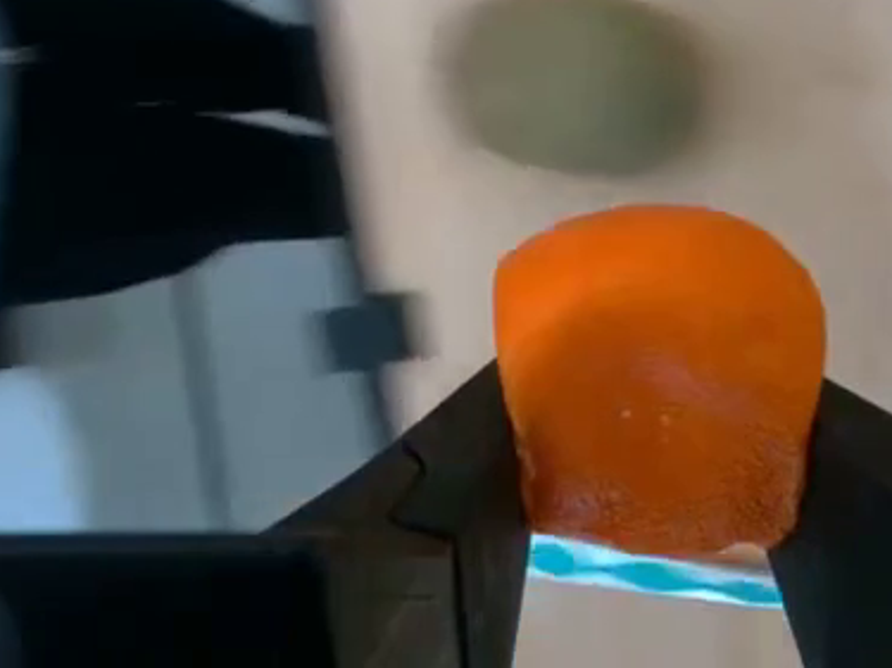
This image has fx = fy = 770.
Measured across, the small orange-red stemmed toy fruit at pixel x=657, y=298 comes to 3.3 centimeters.
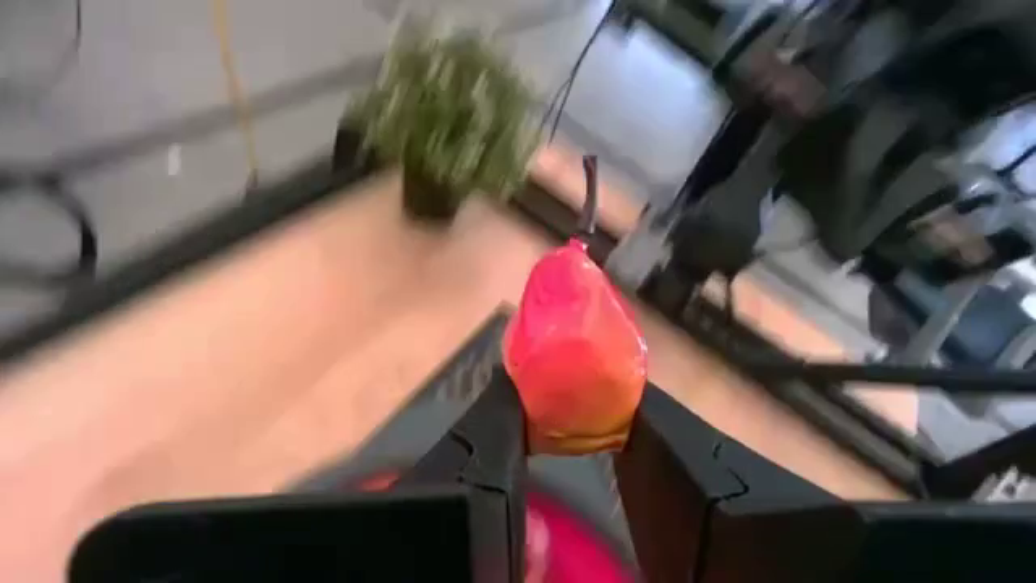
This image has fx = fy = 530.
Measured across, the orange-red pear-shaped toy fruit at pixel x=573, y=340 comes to 2.4 centimeters.
